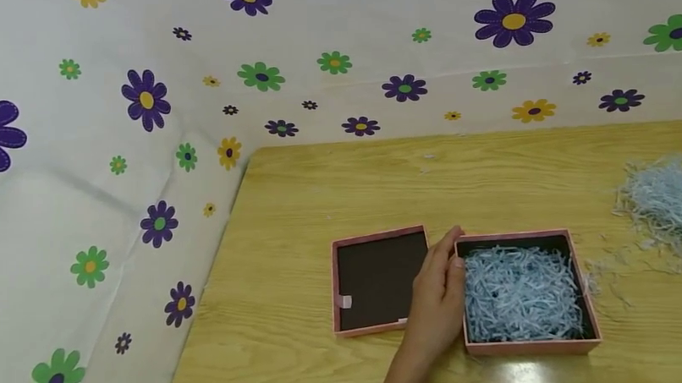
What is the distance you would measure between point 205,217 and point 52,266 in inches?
10.49

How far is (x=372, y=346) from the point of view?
0.60m

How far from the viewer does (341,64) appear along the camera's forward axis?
1.997 ft

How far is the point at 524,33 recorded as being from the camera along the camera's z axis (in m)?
0.50

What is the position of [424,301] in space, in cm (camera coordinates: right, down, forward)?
(9.7, 13.9, 49.2)

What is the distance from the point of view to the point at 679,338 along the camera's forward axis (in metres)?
0.48

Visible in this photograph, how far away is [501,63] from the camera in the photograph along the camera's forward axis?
0.56 meters

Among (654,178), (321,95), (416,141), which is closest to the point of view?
(654,178)

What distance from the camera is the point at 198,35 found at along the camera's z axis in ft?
1.97

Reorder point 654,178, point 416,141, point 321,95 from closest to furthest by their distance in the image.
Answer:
point 654,178, point 321,95, point 416,141

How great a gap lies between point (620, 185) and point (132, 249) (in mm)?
703

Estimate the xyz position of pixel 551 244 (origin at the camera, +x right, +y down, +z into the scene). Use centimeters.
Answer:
(28.6, 8.1, 55.2)

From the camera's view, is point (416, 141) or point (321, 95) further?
point (416, 141)

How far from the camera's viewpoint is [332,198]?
2.449 feet

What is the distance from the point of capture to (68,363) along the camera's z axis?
20.08 inches

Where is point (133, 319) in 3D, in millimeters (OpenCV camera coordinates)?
(-268, 183, 605)

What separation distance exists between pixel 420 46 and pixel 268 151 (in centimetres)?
42.2

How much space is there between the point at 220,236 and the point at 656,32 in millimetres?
758

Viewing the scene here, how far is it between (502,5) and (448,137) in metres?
0.31

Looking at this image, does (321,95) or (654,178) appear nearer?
(654,178)

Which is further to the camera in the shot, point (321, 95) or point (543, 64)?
point (321, 95)

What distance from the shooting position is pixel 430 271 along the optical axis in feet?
1.68

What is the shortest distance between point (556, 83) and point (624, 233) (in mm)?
259
